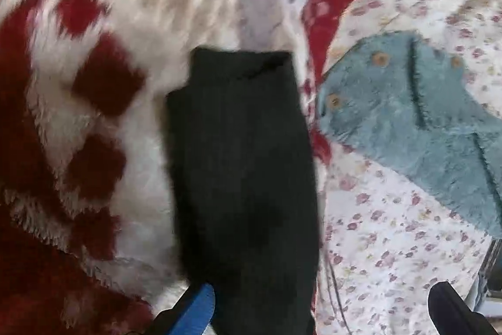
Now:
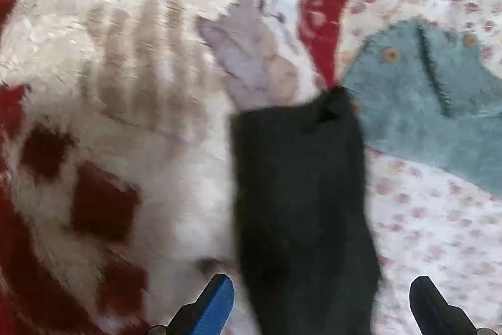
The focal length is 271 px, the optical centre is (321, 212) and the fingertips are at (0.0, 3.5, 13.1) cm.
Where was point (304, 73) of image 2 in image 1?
[299, 52]
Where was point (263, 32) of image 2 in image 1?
[275, 1]
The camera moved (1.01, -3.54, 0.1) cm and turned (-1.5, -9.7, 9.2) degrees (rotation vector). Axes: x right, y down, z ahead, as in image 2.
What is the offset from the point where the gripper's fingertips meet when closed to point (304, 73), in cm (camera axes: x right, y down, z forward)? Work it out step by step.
Match in image 1: (299, 52)
Lens distortion: too large to triangulate
Estimated depth: about 26.0 cm
Right of the camera: about -1.8 cm
Down from the camera: about -14.8 cm
Offset = (right, down, depth) - fingertips = (-1.8, -14.8, 26.0) - (0.0, 3.5, 13.1) = (-1.8, -18.3, 12.9) cm
Would closing now pinch that exact spot? no
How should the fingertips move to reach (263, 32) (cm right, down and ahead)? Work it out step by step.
Match in image 1: (275, 1)
Lens distortion: too large to triangulate
Estimated depth: about 18.5 cm
Right of the camera: about -4.8 cm
Down from the camera: about -15.0 cm
Offset = (right, down, depth) - fingertips = (-4.8, -15.0, 18.5) - (0.0, 3.5, 13.1) = (-4.8, -18.5, 5.4) cm
Would closing now pinch that exact spot? no
